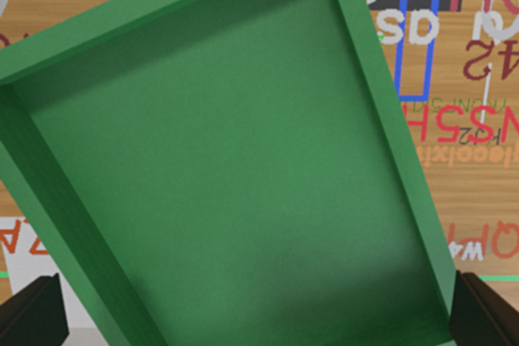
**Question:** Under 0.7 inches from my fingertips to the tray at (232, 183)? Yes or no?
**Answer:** No

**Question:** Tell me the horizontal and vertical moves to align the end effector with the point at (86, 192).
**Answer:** Just 1.9 inches to the left and 0.5 inches up.

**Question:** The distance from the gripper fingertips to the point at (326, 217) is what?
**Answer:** approx 1.4 inches

